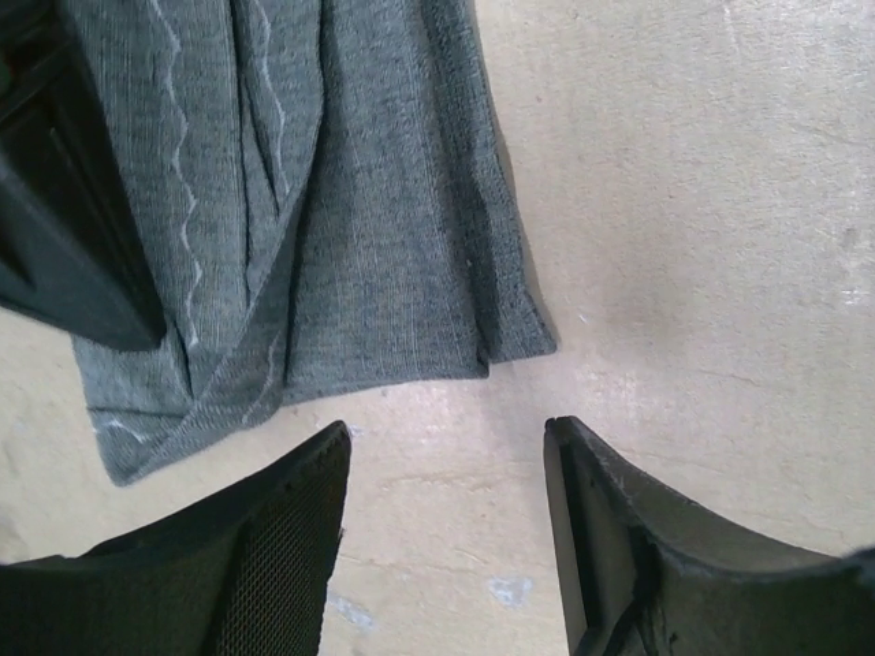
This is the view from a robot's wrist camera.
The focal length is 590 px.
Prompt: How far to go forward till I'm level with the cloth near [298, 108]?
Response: 7.4 cm

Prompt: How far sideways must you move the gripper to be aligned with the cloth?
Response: left 4.4 cm

